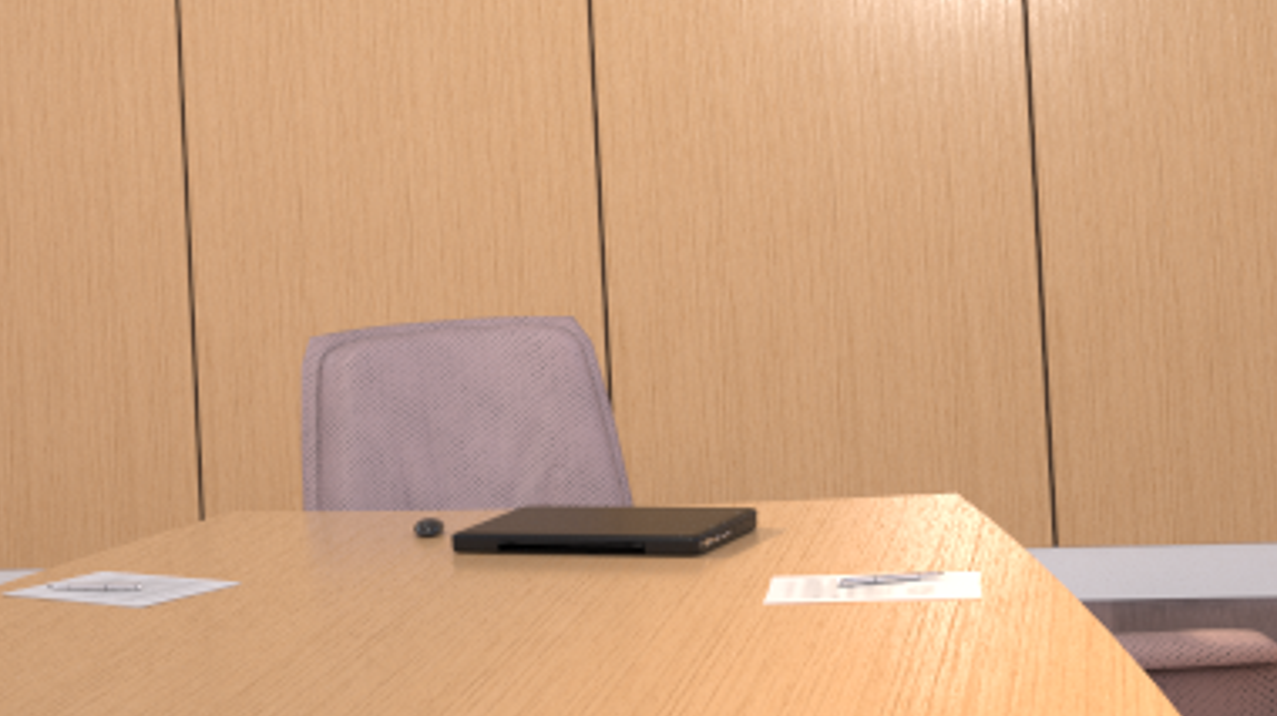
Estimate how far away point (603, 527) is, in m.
3.683
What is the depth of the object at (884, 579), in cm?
328.2
